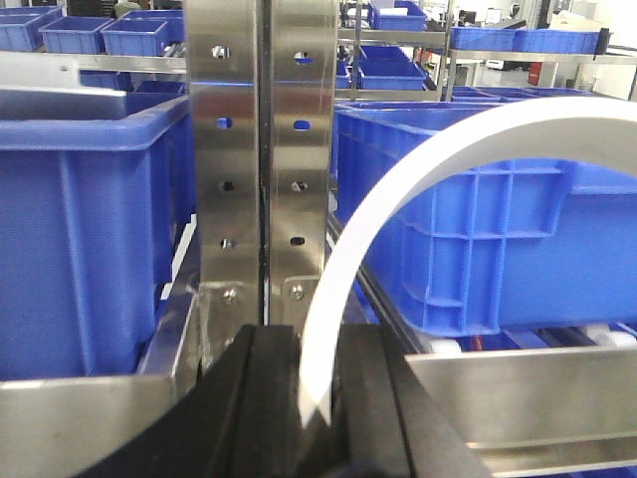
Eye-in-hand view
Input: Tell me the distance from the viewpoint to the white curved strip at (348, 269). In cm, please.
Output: Maybe 11.3cm.
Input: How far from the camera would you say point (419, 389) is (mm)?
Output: Estimated at 86mm.
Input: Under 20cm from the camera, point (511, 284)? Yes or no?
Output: No.
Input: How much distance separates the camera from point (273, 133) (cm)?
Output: About 36.4cm.
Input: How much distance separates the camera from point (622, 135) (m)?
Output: 0.129m, roughly.
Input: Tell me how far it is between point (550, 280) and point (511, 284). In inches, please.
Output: That's roughly 1.3in.
